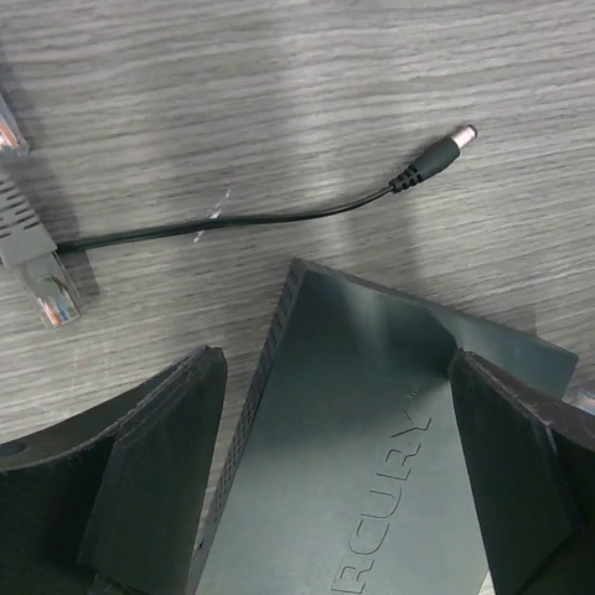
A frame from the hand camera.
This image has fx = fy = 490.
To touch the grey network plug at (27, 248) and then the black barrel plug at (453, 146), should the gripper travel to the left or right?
right
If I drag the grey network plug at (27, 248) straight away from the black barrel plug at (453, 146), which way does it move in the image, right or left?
left
